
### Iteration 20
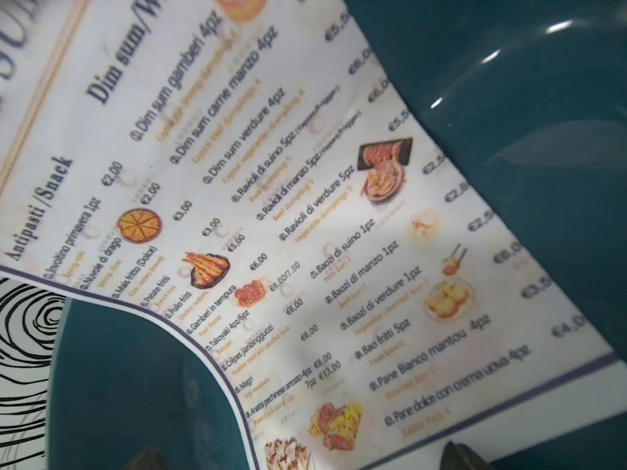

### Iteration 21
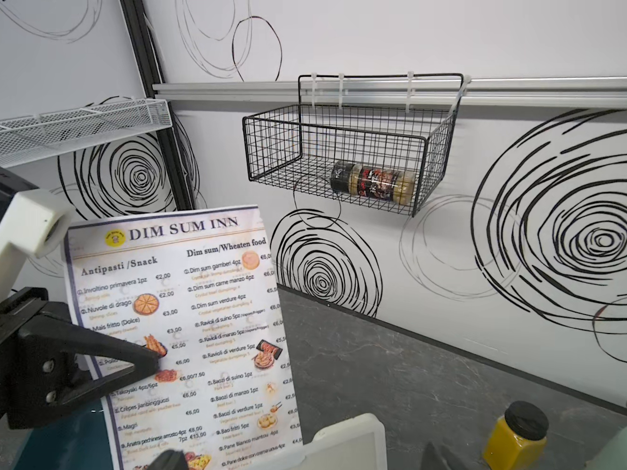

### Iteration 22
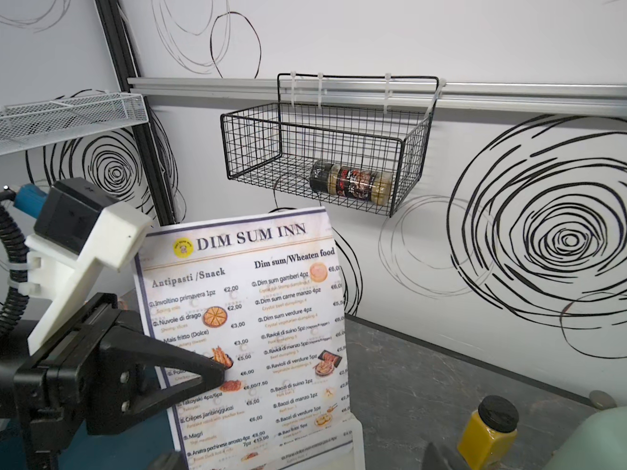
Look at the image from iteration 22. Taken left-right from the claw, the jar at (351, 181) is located 2 inches to the right.
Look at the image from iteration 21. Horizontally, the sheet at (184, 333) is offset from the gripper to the left.
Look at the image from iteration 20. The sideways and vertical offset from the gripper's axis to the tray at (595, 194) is 3 inches to the right and 3 inches up.
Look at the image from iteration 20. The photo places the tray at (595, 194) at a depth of 3 inches.
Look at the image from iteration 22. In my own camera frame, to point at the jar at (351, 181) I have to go up.
